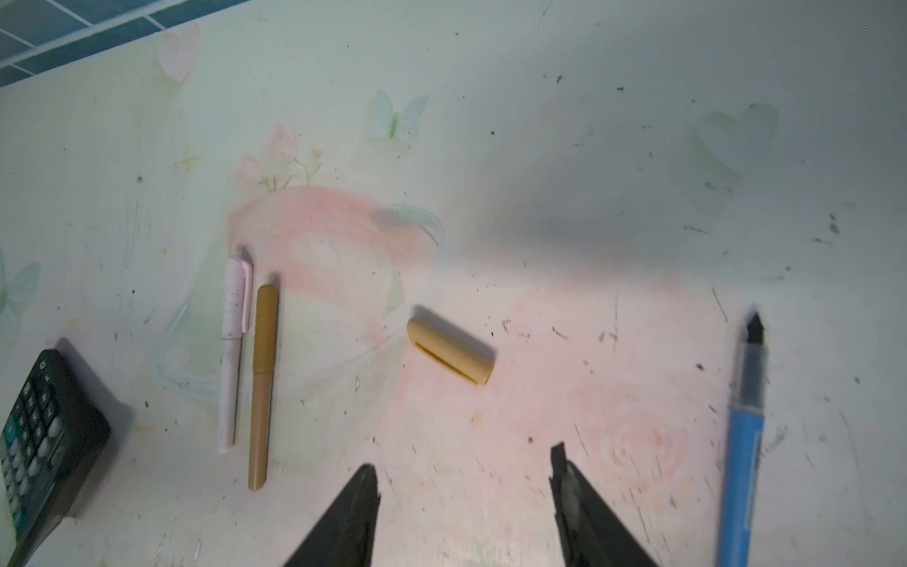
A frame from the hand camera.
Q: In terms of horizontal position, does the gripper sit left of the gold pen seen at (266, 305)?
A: no
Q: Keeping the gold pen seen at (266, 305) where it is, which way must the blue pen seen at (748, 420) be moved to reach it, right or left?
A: left
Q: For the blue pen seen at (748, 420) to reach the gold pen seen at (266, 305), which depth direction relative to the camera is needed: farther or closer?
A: farther
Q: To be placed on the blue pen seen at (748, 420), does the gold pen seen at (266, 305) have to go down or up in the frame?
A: down
